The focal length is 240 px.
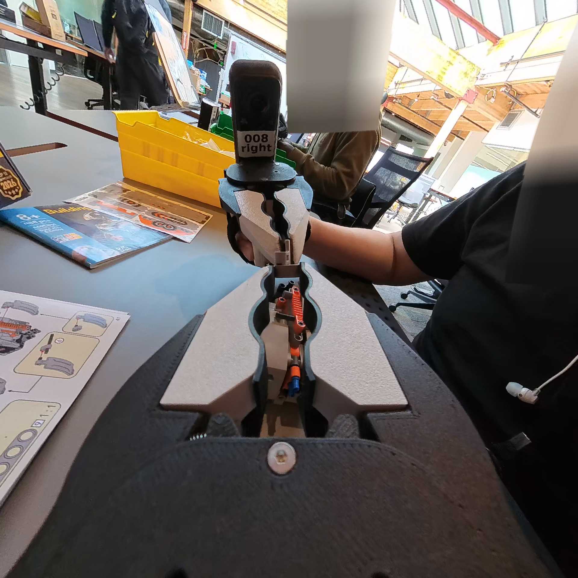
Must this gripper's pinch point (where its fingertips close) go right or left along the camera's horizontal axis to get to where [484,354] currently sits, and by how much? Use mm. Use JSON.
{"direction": "right", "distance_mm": 210}

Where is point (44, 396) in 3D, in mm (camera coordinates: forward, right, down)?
(151, -152, 67)

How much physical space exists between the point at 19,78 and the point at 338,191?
5.385 metres

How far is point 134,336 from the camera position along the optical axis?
207mm

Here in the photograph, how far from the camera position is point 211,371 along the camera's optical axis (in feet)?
0.240

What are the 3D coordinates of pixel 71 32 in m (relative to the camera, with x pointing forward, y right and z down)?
(3.850, -3.448, -4.079)

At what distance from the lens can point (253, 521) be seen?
42 mm

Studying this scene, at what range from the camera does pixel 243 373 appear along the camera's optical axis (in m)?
0.072

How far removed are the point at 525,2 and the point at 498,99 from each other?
1368mm

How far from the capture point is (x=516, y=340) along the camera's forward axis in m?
0.239

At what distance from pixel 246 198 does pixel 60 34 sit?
3334 mm

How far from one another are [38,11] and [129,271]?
3.211 metres

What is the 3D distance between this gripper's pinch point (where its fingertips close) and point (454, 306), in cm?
27.1

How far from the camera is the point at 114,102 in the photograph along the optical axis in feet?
11.685

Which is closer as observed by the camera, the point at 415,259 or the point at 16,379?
the point at 16,379

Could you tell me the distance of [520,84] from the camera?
432.8 cm

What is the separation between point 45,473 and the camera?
127mm

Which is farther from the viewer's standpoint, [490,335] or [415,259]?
[415,259]

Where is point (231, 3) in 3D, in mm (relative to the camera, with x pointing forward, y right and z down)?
(4958, -1166, -5832)

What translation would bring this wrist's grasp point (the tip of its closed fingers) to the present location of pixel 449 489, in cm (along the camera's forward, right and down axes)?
(-10.4, 3.3, 5.4)

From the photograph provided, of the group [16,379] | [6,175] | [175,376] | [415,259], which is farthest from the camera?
[415,259]

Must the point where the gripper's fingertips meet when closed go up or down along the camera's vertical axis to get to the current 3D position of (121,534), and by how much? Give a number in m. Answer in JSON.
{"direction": "down", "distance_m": 0.056}

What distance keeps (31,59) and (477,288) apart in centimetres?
349.3

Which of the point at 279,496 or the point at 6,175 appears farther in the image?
the point at 6,175

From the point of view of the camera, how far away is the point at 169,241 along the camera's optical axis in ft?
1.120

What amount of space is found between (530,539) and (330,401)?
238mm

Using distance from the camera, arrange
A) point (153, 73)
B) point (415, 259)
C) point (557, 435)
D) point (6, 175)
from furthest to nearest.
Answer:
1. point (153, 73)
2. point (415, 259)
3. point (6, 175)
4. point (557, 435)
